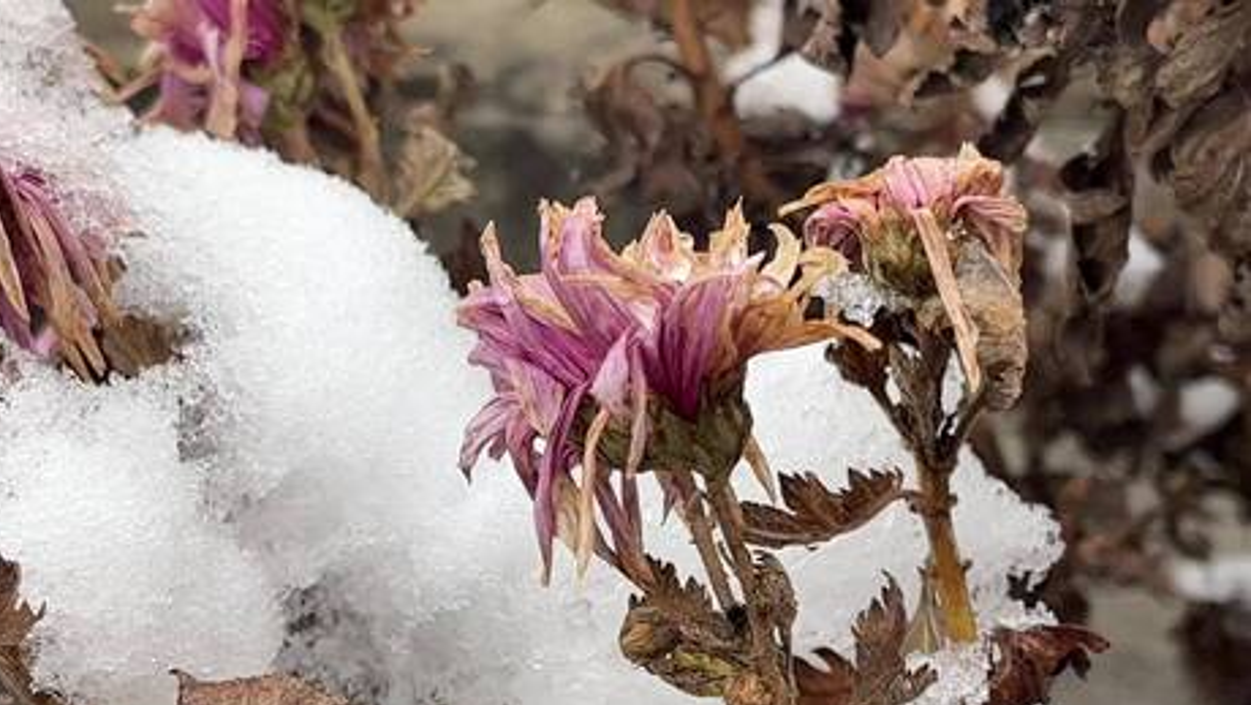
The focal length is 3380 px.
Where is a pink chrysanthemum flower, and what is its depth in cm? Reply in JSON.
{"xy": [626, 363], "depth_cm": 39.4}
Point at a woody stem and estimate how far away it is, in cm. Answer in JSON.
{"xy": [773, 657], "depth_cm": 41.6}
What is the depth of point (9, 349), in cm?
46.3
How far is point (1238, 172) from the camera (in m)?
0.538
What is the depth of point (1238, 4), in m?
0.524
